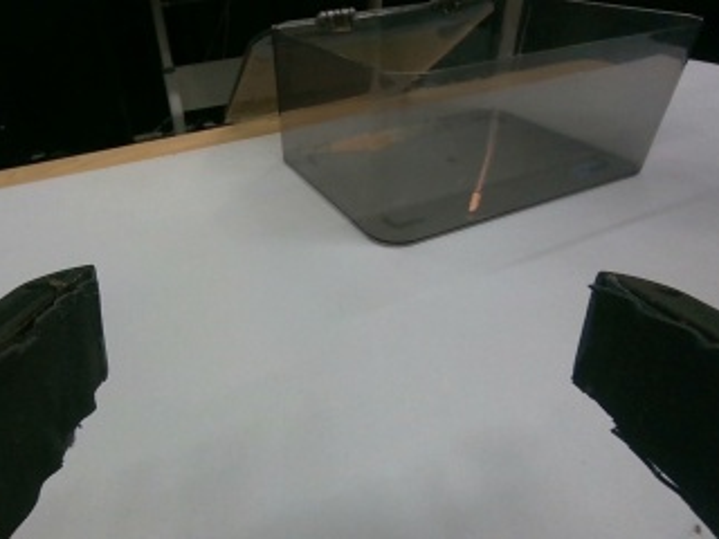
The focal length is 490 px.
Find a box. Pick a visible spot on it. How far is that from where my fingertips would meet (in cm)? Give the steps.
Where the fingertips would meet: at (336, 302), depth: about 11.4 cm
Box: at (468, 108), depth: about 24.8 cm
Ahead = object depth - fingertip depth = 24.8 - 11.4 = 13.4 cm
Right of the fingertips: about 7.9 cm
Down from the fingertips: about -9.0 cm
Total distance = sqrt(ahead^2 + right^2 + down^2) = sqrt(13.4^2 + 7.9^2 + (-9.0)^2) = 18.0 cm
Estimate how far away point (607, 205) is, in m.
0.314
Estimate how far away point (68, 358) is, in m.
0.078
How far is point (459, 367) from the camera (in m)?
0.210
